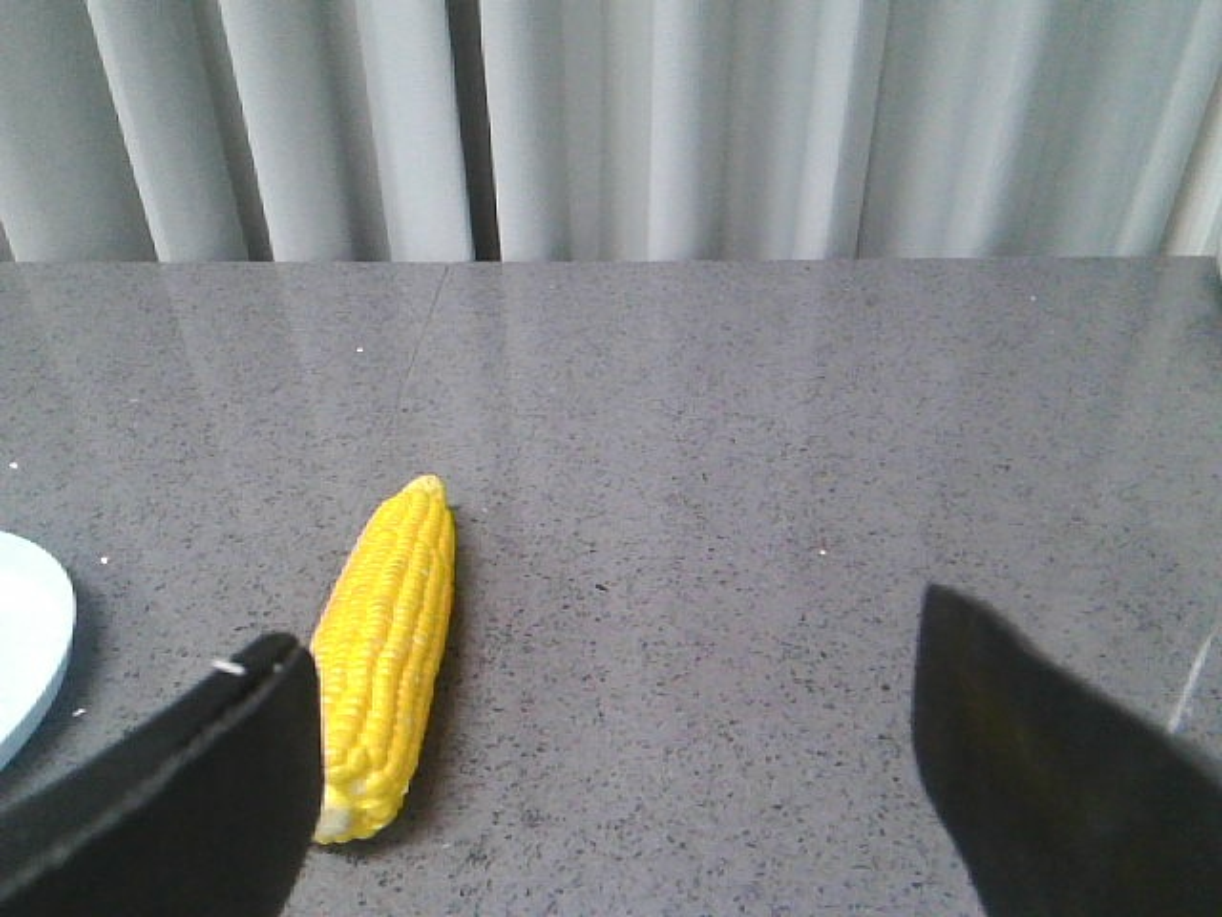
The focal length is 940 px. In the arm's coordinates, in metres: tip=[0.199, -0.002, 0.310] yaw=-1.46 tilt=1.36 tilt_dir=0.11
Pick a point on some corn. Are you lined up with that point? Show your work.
Corn: pixel (386, 644)
Where the gripper would land, going straight down: below the image
Gap right in the image ~ -0.089 m
Gap up in the image ~ 0.160 m
Image right, in the arm's axes = (cos(yaw), sin(yaw)) = (cos(-1.46), sin(-1.46)) = (0.111, -0.994)
Image up, in the arm's axes = (-sin(yaw), cos(yaw)) = (0.994, 0.111)
Move = gap right * image right + gap up * image up = -0.089 * (0.111, -0.994) + 0.160 * (0.994, 0.111) = (0.149, 0.106) m
Goal = tip + move = (0.199, -0.002) + (0.149, 0.106) = (0.348, 0.104) m
Distance to move = sqrt(0.149**2 + 0.106**2) = 0.183 m
Lined up (within 0.02 m)? 0.183 >= 0.02, so no
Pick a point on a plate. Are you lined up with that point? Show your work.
Plate: pixel (35, 640)
Where the gripper would land, going straight down: below the image
Gap right in the image ~ -0.245 m
Gap up in the image ~ 0.199 m
Image right, in the arm's axes = (cos(yaw), sin(yaw)) = (cos(-1.46), sin(-1.46)) = (0.111, -0.994)
Image up, in the arm's axes = (-sin(yaw), cos(yaw)) = (0.994, 0.111)
Move = gap right * image right + gap up * image up = -0.245 * (0.111, -0.994) + 0.199 * (0.994, 0.111) = (0.171, 0.266) m
Goal = tip + move = (0.199, -0.002) + (0.171, 0.266) = (0.370, 0.264) m
Distance to move = sqrt(0.171**2 + 0.266**2) = 0.316 m
Lined up (within 0.02 m)? 0.316 >= 0.02, so no
